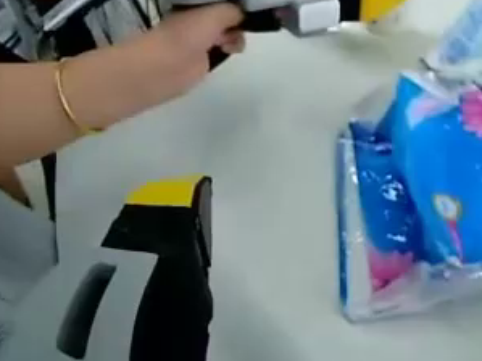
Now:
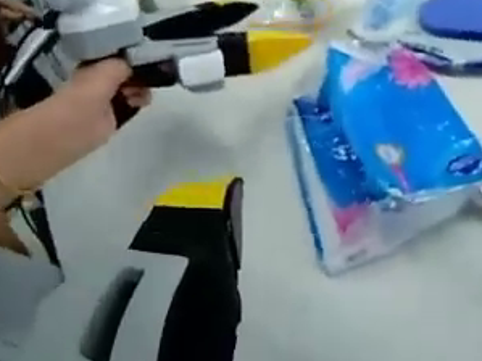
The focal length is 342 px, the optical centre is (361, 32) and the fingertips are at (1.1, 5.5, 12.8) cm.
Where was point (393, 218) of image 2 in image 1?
[442, 284]
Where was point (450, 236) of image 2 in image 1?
out of view
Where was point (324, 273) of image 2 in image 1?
[346, 319]
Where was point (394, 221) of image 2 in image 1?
[440, 287]
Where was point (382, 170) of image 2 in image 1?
[437, 223]
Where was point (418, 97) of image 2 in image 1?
out of view
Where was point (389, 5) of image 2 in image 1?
[469, 41]
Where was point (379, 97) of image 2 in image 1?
[446, 139]
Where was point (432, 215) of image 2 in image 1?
[480, 285]
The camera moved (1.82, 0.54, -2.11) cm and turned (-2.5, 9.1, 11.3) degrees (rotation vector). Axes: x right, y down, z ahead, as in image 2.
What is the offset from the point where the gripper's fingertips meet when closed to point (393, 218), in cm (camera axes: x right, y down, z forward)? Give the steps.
Match in image 1: (442, 284)
Lens distortion: too large to triangulate
Estimated depth ≈ 14.0 cm
Right of the camera ≈ 1.5 cm
Down from the camera ≈ 8.6 cm
Offset = (right, down, depth) - fingertips = (1.5, 8.6, 14.0) - (1.1, 5.5, 12.8) = (0.4, 3.1, 1.2) cm
Is that point where the fingertips would close? no
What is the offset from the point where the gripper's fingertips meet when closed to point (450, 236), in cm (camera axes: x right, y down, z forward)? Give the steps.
Match in image 1: out of view, so can't triangulate
Estimated depth ≈ 14.6 cm
Right of the camera ≈ 4.5 cm
Down from the camera ≈ 10.3 cm
Offset = (right, down, depth) - fingertips = (4.5, 10.3, 14.6) - (1.1, 5.5, 12.8) = (3.4, 4.8, 1.8) cm
Is that point where the fingertips would close? no
